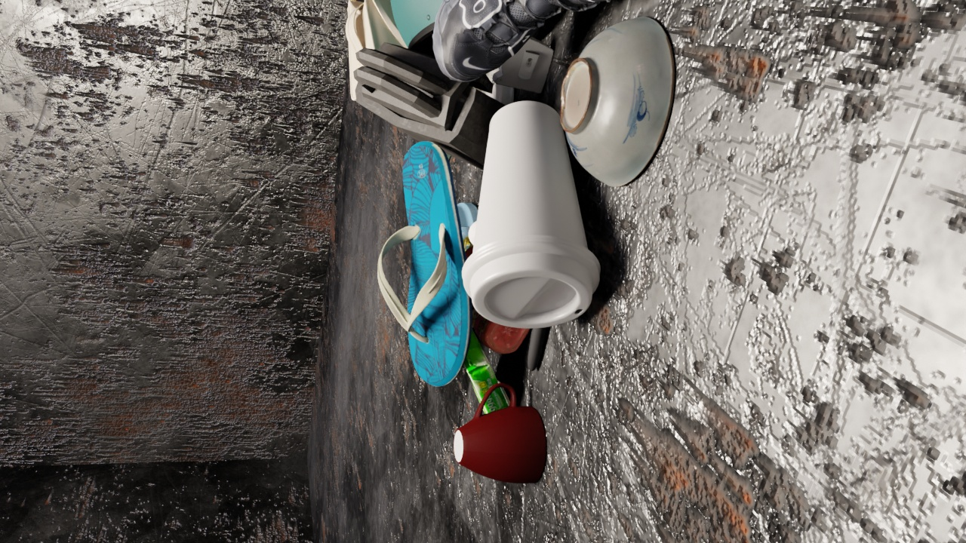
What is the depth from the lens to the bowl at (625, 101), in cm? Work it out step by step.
Edges: (633, 18), (610, 186)
True size parallel to the image plane ≈ 15.4 cm
Apparent size = sqrt((633 - 610)^2 + (186 - 18)^2) = 170 px
Focal length ≈ 690 px
Distance = focal length * true size / apparent size = 690 * 15.4 / 170 = 62.5 cm
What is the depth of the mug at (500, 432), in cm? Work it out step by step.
Edges: (499, 382), (499, 481)
True size parallel to the image plane ≈ 11.4 cm
Apparent size = 481 - 382 = 99 px
Distance = focal length * true size / apparent size = 690 * 11.4 / 99 = 79.5 cm
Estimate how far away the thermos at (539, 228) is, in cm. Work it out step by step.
Edges: (502, 107), (559, 324)
True size parallel to the image plane ≈ 23.0 cm
Apparent size = sqrt((559 - 502)^2 + (324 - 107)^2) = 224 px
Distance = focal length * true size / apparent size = 690 * 23.0 / 224 = 70.8 cm
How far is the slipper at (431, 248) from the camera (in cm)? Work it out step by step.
Edges: (411, 146), (439, 387)
True size parallel to the image plane ≈ 28.3 cm
Apparent size = sqrt((439 - 411)^2 + (387 - 146)^2) = 243 px
Distance = focal length * true size / apparent size = 690 * 28.3 / 243 = 80.4 cm
